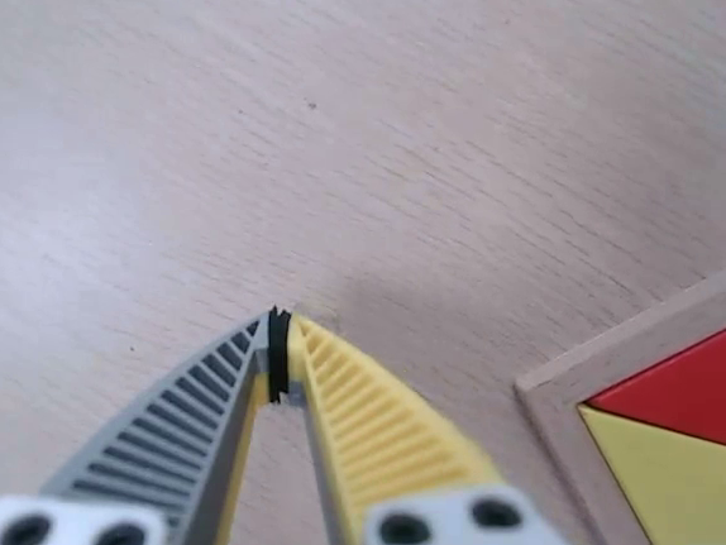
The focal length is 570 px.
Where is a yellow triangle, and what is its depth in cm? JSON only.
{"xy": [670, 474], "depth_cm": 14.7}
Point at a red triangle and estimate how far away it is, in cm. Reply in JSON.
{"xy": [679, 395], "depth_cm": 14.5}
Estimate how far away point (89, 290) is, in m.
0.149
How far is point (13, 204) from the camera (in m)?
0.148
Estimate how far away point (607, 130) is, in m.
0.144
